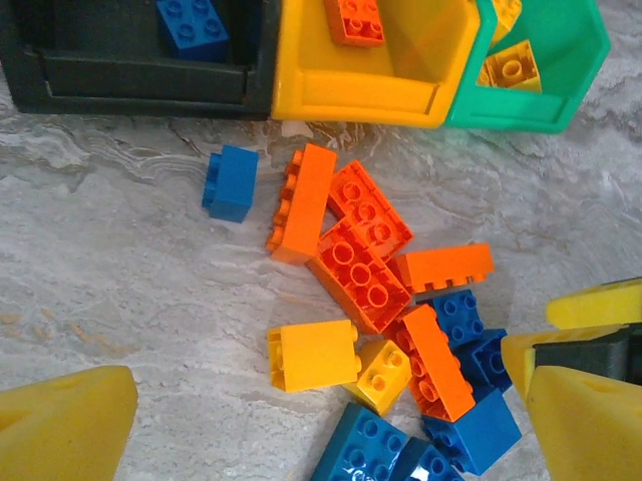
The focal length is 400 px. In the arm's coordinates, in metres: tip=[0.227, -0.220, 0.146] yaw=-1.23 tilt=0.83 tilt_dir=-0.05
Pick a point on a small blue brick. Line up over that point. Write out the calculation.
Small blue brick: at (364, 446)
Spot straight below the gripper: (238, 374)
Offset right in the image ≈ 0.064 m
Offset up in the image ≈ -0.037 m
Image right, in the arm's axes = (cos(yaw), sin(yaw)) = (cos(-1.23), sin(-1.23)) = (0.334, -0.942)
Image up, in the arm's axes = (-sin(yaw), cos(yaw)) = (0.942, 0.334)
Move = offset right × image right + offset up × image up = 0.064 × (0.334, -0.942) + (-0.037) × (0.942, 0.334) = (-0.013, -0.073) m
Goal = tip + move = (0.227, -0.220) + (-0.013, -0.073) = (0.214, -0.293) m
Length of the move = √((-0.013)² + (-0.073)²) = 0.074 m
Already lined up (within 0.02 m)? 0.074 ≥ 0.02, so no
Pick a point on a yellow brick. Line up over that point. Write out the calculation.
Yellow brick: at (313, 356)
Spot straight below the gripper: (238, 374)
Offset right in the image ≈ 0.031 m
Offset up in the image ≈ 0.009 m
Image right, in the arm's axes = (cos(yaw), sin(yaw)) = (cos(-1.23), sin(-1.23)) = (0.334, -0.942)
Image up, in the arm's axes = (-sin(yaw), cos(yaw)) = (0.942, 0.334)
Move = offset right × image right + offset up × image up = 0.031 × (0.334, -0.942) + 0.009 × (0.942, 0.334) = (0.019, -0.026) m
Goal = tip + move = (0.227, -0.220) + (0.019, -0.026) = (0.246, -0.246) m
Length of the move = √(0.019² + (-0.026)²) = 0.032 m
Already lined up (within 0.02 m)? 0.032 ≥ 0.02, so no
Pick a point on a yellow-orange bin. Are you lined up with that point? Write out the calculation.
Yellow-orange bin: at (402, 82)
Spot straight below the gripper: (238, 374)
Offset right in the image ≈ 0.081 m
Offset up in the image ≈ 0.171 m
Image right, in the arm's axes = (cos(yaw), sin(yaw)) = (cos(-1.23), sin(-1.23)) = (0.334, -0.942)
Image up, in the arm's axes = (-sin(yaw), cos(yaw)) = (0.942, 0.334)
Move = offset right × image right + offset up × image up = 0.081 × (0.334, -0.942) + 0.171 × (0.942, 0.334) = (0.188, -0.019) m
Goal = tip + move = (0.227, -0.220) + (0.188, -0.019) = (0.415, -0.239) m
Length of the move = √(0.188² + (-0.019)²) = 0.189 m
Lined up (within 0.02 m)? 0.189 ≥ 0.02, so no
